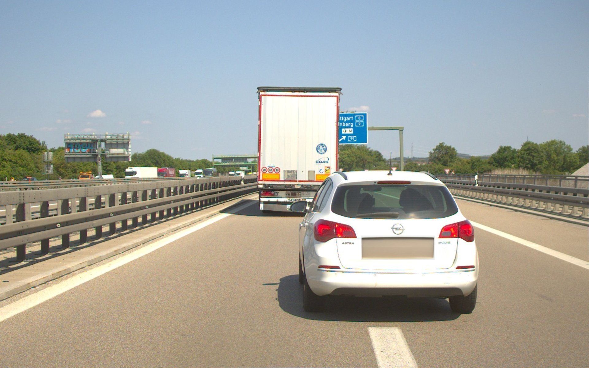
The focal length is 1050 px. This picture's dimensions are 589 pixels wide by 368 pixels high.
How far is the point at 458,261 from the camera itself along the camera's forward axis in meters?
9.39

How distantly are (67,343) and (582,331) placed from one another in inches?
187

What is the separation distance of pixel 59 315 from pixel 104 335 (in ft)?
4.40

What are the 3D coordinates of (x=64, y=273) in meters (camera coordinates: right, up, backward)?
(-3.09, -1.25, -14.27)

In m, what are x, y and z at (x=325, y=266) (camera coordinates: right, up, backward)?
(0.30, -0.77, -9.49)

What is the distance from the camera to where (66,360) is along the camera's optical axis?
8304 mm

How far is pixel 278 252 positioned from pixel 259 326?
8938 mm

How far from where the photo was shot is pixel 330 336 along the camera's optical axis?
374 inches

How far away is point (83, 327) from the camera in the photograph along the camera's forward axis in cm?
1001

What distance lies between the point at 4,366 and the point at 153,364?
113 centimetres

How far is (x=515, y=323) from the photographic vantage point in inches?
411

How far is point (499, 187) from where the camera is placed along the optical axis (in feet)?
154

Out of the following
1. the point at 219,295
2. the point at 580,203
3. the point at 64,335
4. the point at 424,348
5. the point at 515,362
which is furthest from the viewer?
the point at 580,203

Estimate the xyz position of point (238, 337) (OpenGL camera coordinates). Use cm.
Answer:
(-49, -142, -952)

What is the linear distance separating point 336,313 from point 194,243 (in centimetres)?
1078

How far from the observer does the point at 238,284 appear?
45.0ft

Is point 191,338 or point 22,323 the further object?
point 22,323

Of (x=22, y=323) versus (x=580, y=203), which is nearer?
(x=22, y=323)

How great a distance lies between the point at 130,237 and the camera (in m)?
21.2

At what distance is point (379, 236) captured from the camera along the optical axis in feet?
30.8

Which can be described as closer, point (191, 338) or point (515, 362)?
point (515, 362)

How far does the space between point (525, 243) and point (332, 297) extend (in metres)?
12.5

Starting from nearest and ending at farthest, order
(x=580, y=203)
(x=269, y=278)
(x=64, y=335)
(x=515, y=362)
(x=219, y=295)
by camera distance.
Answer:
(x=515, y=362) → (x=64, y=335) → (x=219, y=295) → (x=269, y=278) → (x=580, y=203)
